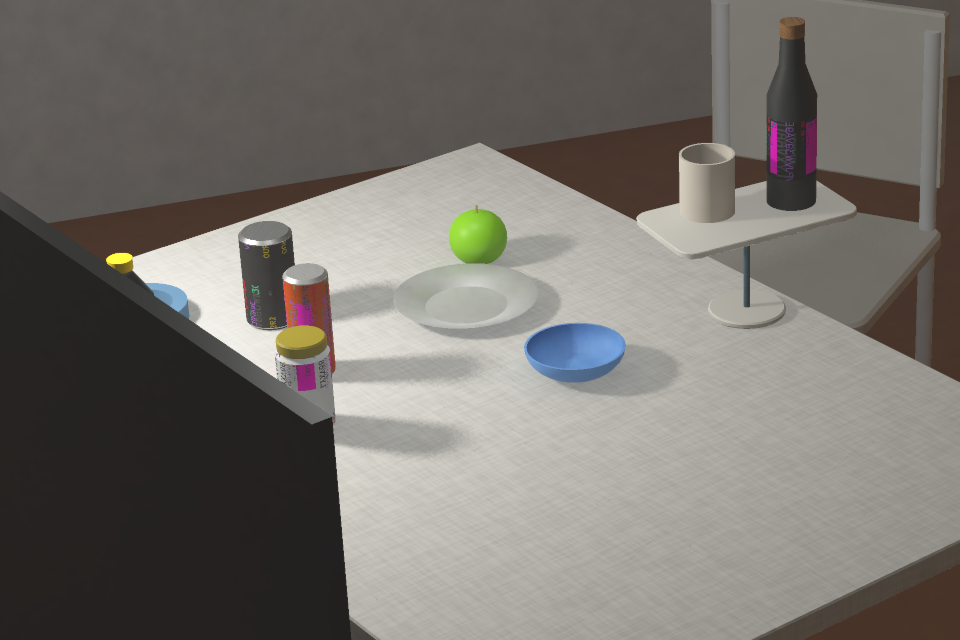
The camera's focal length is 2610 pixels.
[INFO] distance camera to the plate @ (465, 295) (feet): 11
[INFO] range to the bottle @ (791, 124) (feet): 10
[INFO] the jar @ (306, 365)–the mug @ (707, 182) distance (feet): 2
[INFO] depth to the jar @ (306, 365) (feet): 10
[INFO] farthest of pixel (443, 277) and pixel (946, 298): pixel (946, 298)
